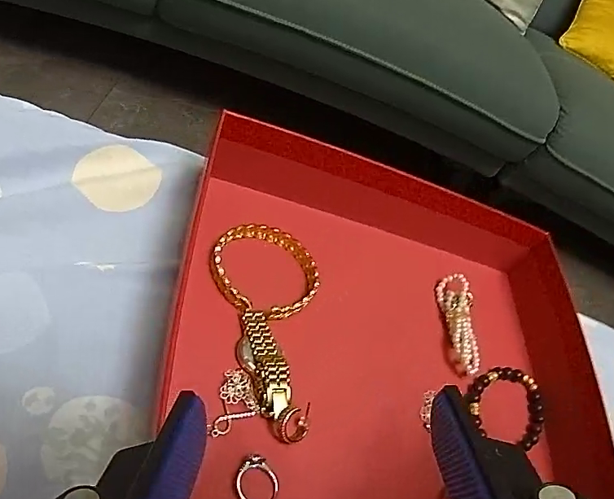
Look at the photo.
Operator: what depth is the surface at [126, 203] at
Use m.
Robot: 0.26 m
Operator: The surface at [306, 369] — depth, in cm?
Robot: 25 cm
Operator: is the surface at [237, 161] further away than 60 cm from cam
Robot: No
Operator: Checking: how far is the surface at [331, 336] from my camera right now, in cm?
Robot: 26 cm
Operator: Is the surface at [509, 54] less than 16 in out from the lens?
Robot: No
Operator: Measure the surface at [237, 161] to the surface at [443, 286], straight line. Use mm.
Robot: 151 mm
